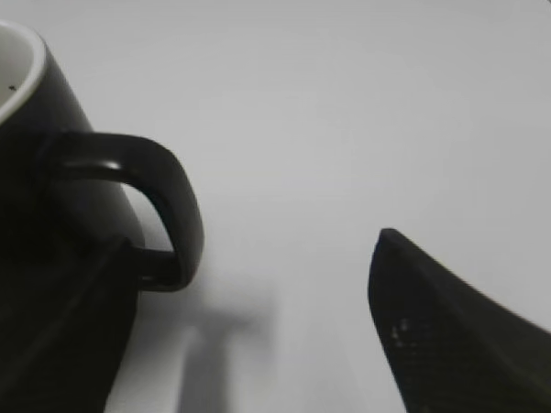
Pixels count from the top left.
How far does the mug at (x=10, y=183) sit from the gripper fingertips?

Approximately 6.2 centimeters.

